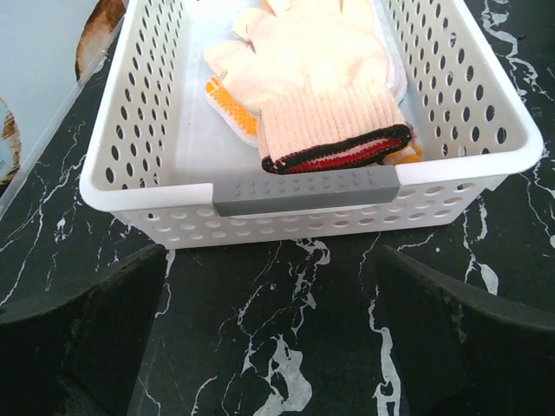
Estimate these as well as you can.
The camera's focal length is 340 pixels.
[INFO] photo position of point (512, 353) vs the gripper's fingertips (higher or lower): Lower
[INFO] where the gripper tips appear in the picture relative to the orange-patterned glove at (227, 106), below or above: Below
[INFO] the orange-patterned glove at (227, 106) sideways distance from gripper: Left 3 centimeters
